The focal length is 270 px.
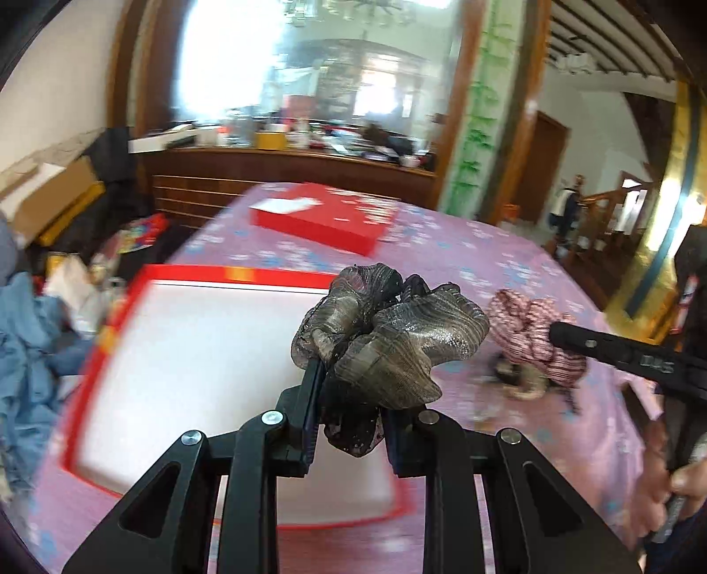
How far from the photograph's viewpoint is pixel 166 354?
217mm

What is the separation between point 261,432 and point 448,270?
453 millimetres

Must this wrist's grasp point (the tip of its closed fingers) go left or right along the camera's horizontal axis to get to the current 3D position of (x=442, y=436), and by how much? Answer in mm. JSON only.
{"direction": "right", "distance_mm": 27}

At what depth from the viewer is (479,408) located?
0.243m

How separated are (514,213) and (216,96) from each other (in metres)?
4.293

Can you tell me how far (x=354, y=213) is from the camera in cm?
51.0

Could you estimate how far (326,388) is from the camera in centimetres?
9.8

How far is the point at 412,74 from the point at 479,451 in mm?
1063

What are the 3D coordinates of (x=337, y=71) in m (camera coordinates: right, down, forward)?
(-0.050, -0.817, 0.740)

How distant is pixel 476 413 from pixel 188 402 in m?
0.272

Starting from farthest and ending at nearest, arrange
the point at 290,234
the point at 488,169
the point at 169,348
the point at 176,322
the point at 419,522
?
the point at 488,169 > the point at 290,234 > the point at 176,322 > the point at 169,348 > the point at 419,522

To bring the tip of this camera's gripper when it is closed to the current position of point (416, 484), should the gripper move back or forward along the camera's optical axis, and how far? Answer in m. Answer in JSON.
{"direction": "forward", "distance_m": 0.044}

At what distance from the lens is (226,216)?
0.487 m

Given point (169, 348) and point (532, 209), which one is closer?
point (169, 348)

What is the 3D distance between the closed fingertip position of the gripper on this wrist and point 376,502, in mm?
124

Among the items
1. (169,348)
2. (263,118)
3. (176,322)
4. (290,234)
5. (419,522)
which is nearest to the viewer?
(419,522)

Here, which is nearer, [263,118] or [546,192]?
[263,118]

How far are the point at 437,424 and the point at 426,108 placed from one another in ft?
3.383

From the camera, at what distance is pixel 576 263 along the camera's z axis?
88.03 inches

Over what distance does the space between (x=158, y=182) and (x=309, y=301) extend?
1.047 metres

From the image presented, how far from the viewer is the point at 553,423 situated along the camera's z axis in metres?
0.229

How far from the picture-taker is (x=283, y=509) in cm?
14.2

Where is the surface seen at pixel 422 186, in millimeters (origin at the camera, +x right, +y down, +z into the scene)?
(235, -363, 832)

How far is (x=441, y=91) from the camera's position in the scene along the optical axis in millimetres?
727

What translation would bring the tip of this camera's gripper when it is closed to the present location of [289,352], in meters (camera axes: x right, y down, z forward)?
(-0.060, 0.021, 0.126)

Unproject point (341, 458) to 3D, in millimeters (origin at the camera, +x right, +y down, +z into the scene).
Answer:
(-8, 126, 184)

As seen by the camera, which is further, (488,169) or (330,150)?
(488,169)
